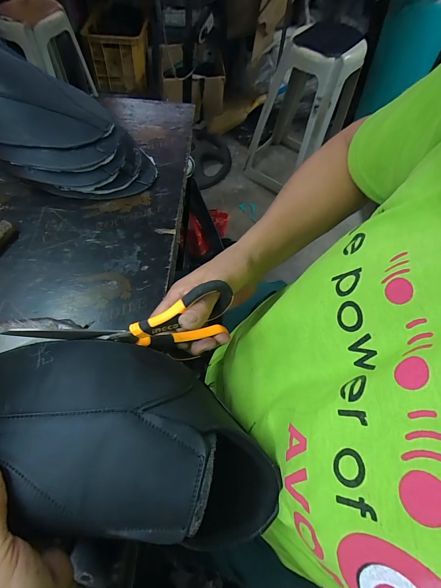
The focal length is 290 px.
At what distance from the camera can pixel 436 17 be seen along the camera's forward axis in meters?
1.21

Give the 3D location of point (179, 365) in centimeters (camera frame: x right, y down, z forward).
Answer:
(-4.0, 6.7, 26.2)

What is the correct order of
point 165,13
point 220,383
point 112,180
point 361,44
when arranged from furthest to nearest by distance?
1. point 165,13
2. point 361,44
3. point 112,180
4. point 220,383

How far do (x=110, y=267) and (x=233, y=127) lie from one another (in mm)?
1613

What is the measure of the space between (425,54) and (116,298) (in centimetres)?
160.9

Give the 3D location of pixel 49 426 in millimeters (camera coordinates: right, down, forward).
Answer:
(-127, 99, 195)

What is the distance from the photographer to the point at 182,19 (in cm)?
183.9

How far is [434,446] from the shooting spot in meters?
0.15

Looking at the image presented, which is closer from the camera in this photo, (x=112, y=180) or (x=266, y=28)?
(x=112, y=180)

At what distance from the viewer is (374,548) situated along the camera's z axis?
0.16 m

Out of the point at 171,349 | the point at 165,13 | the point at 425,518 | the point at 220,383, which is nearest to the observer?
the point at 425,518

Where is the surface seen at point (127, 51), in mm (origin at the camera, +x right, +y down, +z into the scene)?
(-600, -1513, 1837)

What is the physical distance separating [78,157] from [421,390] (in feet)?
1.54

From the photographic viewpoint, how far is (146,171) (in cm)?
48.7

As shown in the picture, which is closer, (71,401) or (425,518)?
(425,518)

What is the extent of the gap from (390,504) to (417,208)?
0.553 feet

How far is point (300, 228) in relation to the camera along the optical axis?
1.089ft

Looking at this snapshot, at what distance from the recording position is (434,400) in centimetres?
16.0

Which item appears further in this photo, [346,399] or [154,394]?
[154,394]

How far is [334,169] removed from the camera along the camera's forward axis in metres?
0.34

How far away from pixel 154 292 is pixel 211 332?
4.68 inches

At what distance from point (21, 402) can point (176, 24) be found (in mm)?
2422

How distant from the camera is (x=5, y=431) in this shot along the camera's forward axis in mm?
188
